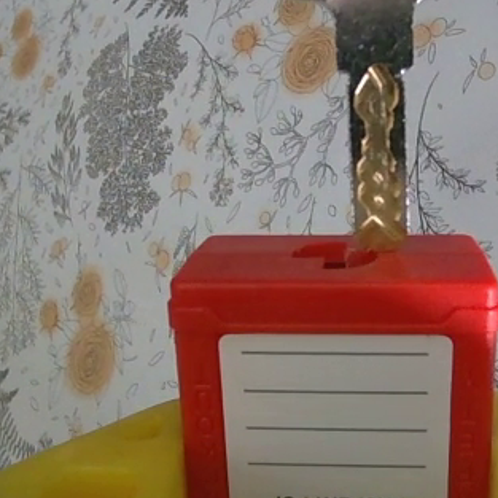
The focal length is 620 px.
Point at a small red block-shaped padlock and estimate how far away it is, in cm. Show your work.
Position in the image: (336, 363)
Endpoints: (182, 410), (490, 410)
Apparent size = 490 - 182 = 308 px
Physical size ≈ 3.6 cm
Depth = focal length × physical size / apparent size = 620 × 3.6 / 308 = 7.2 cm
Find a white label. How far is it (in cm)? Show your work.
Position in the image: (336, 419)
Endpoints: (227, 444), (449, 447)
Apparent size = √((449 - 227)² + (447 - 444)²) = 222 px
Physical size ≈ 2.6 cm
Depth = focal length × physical size / apparent size = 620 × 2.6 / 222 = 7.3 cm
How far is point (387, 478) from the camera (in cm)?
7.4
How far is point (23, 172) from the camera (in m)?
0.472
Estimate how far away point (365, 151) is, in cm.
7.6
